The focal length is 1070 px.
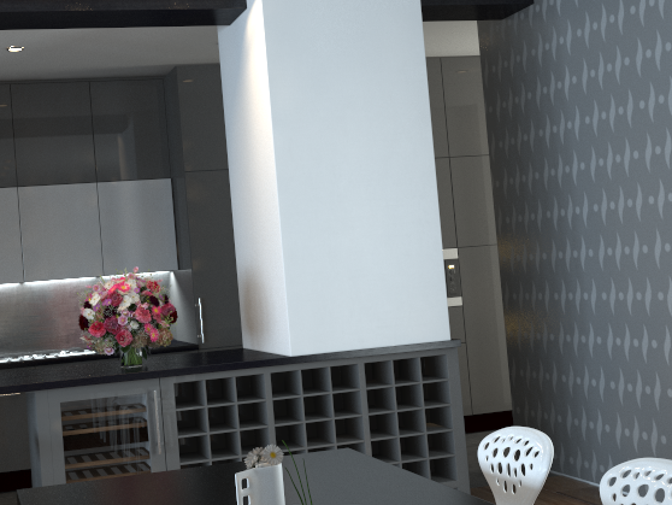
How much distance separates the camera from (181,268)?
8.21 m

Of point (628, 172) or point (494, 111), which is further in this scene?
point (494, 111)

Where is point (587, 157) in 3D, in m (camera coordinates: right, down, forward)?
(1.42, -0.54, 6.24)

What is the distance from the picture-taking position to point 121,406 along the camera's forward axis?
5.44 metres

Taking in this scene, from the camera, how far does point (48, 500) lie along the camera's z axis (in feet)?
10.9

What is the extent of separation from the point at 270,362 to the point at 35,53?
114 inches

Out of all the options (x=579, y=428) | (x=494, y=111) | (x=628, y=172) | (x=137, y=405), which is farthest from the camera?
(x=494, y=111)

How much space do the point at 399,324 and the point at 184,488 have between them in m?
2.71

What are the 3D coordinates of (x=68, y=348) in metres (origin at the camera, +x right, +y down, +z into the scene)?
(-2.11, 0.76, 8.27)

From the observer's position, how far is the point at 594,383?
20.9 ft

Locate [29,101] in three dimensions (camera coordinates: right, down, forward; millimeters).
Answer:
(-2316, -1139, 7885)

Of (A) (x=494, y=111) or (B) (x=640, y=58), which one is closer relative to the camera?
(B) (x=640, y=58)

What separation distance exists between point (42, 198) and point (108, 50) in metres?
1.39

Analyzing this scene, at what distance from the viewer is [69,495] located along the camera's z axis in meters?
3.38

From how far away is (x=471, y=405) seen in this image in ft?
28.1

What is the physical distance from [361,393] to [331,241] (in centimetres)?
85

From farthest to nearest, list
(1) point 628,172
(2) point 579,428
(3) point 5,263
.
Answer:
1. (3) point 5,263
2. (2) point 579,428
3. (1) point 628,172

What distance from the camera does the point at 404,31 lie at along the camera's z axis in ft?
19.8

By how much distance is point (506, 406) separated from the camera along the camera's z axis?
8.67 metres

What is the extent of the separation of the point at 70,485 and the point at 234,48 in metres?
3.43

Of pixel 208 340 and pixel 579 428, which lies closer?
pixel 579 428

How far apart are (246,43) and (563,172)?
79.8 inches

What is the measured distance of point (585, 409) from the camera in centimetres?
646
